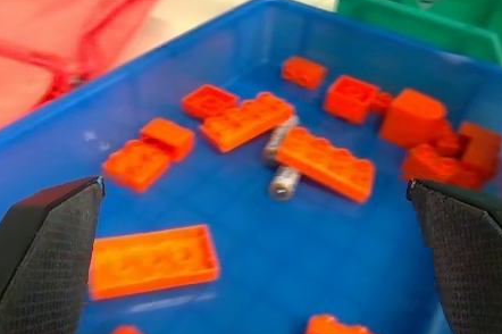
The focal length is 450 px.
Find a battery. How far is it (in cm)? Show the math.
Position in the image: (285, 182)
Edges: (276, 199), (292, 169)
Size in the image = sqrt((292 - 276)**2 + (199 - 169)**2) = 34 px
Real size ~ 2.1 cm
Depth = focal length * real size / size in the image = 450 * 2.1 / 34 = 27.8 cm
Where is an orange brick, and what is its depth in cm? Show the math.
Position in the image: (164, 259)
Edges: (148, 233), (156, 289)
Size in the image = sqrt((156 - 148)**2 + (289 - 233)**2) = 57 px
Real size ~ 3.0 cm
Depth = focal length * real size / size in the image = 450 * 3.0 / 57 = 23.7 cm
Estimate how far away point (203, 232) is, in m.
0.238
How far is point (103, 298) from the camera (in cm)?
21.8
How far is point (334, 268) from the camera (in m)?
0.239
